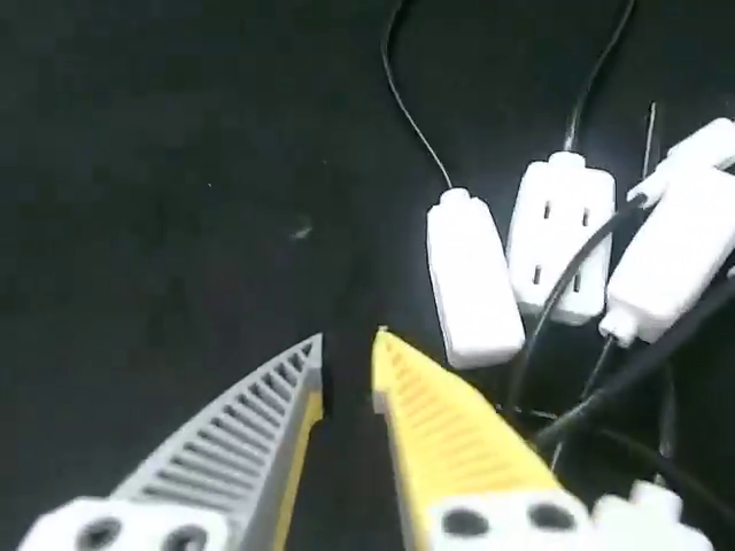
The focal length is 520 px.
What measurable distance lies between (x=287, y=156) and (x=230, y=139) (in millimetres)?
24

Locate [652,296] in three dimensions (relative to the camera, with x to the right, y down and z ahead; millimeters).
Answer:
(80, 7, 142)

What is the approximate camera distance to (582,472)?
15.5 cm

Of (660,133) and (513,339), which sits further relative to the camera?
(660,133)

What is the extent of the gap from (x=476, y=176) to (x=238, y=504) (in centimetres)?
13.9

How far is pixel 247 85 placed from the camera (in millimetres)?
203

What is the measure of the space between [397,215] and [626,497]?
0.362 ft

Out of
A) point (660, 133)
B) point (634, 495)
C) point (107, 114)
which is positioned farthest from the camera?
point (107, 114)

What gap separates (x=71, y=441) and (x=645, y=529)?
0.560ft

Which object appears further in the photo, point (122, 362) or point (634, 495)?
point (122, 362)

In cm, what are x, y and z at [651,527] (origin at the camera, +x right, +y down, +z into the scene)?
(7.5, 6.5, 13.2)

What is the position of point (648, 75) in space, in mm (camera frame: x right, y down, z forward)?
(106, -70, 189)

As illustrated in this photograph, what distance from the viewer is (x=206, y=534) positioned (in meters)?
0.07

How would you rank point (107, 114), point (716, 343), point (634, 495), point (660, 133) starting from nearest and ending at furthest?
point (634, 495)
point (716, 343)
point (660, 133)
point (107, 114)

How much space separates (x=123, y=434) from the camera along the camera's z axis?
0.17 meters

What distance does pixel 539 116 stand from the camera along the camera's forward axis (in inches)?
7.41

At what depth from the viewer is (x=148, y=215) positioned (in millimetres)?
191

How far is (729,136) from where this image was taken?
0.525 ft

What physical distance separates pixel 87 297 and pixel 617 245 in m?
0.18

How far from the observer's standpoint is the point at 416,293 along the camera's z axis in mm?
174

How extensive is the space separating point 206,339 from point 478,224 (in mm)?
97

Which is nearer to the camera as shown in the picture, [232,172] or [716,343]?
[716,343]

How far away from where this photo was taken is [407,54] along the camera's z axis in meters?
0.20
